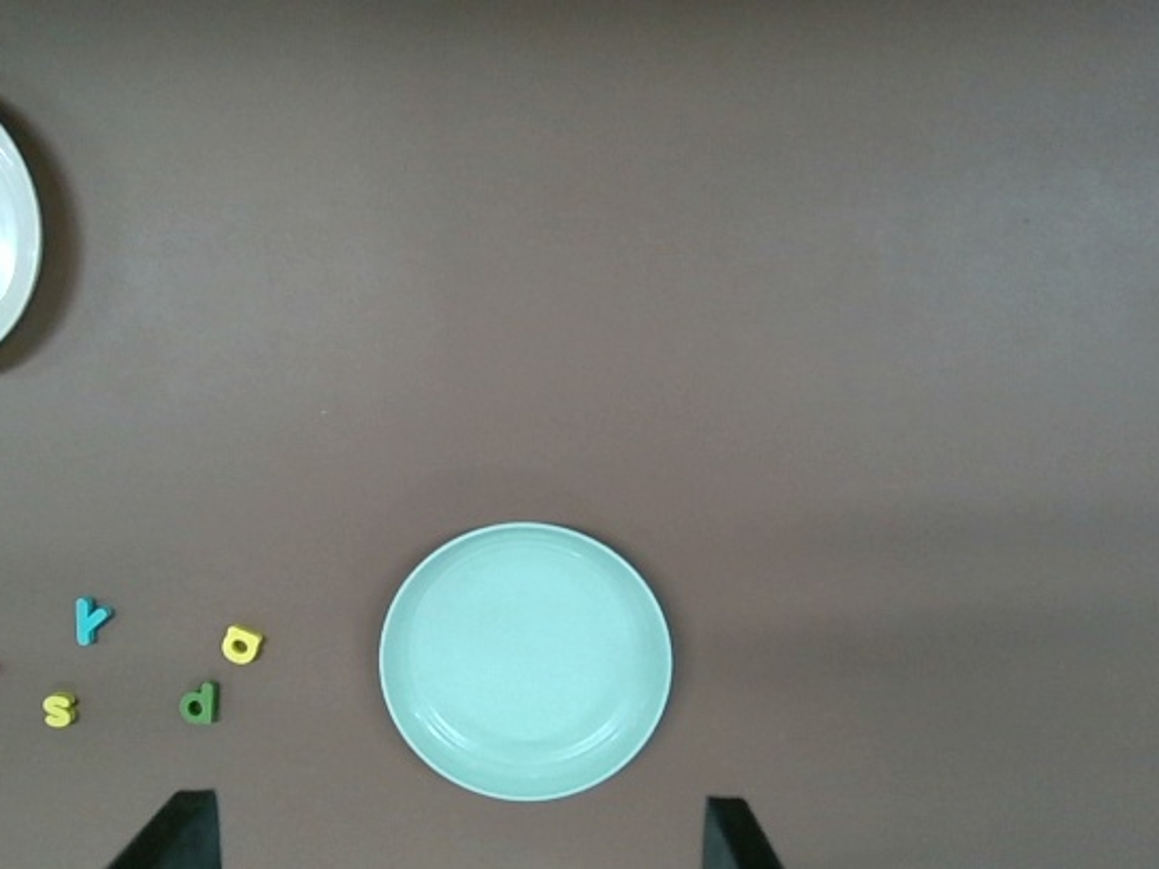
Set the gripper width for the plate at 525,640: how wide is it? Give it in inches. Just the number. 7.8
